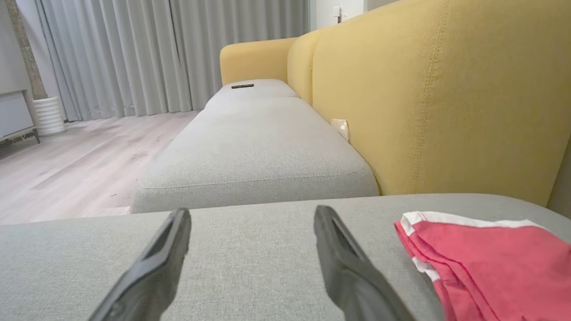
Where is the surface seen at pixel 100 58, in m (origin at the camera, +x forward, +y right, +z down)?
(3.483, -2.176, -1.203)

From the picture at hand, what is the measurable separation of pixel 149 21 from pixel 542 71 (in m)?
3.751

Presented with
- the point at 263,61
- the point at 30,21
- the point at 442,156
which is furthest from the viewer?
the point at 30,21

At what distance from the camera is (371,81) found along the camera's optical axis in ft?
2.540

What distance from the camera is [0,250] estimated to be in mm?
341

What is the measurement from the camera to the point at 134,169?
1784 mm

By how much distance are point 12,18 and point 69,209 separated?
8.539 feet

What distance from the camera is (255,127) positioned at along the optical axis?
3.124ft

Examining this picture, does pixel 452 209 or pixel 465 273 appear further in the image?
pixel 452 209

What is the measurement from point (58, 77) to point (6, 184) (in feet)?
7.922

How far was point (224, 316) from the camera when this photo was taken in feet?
0.768

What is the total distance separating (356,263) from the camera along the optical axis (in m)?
0.081

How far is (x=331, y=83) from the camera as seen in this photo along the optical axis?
3.944 ft

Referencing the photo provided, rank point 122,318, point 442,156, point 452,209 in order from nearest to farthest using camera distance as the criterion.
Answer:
point 122,318, point 452,209, point 442,156

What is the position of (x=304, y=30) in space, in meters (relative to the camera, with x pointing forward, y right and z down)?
(3.634, 0.196, -1.439)

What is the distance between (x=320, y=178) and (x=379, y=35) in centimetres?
35.4

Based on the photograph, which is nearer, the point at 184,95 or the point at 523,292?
the point at 523,292

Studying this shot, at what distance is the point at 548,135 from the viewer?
0.594m

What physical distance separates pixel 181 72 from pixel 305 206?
11.759ft

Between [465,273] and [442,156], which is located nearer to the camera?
[465,273]

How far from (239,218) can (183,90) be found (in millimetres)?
3596

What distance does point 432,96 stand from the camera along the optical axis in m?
0.570

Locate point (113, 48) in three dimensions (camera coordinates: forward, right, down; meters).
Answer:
(3.467, -1.996, -1.308)
